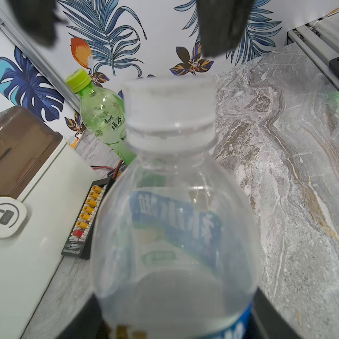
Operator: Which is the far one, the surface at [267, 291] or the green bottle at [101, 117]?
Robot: the green bottle at [101, 117]
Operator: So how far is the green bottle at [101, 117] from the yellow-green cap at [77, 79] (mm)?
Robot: approximately 52mm
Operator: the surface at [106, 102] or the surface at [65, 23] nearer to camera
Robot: the surface at [106, 102]
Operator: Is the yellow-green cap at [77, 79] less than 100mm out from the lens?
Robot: no
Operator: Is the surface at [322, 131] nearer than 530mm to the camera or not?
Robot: yes
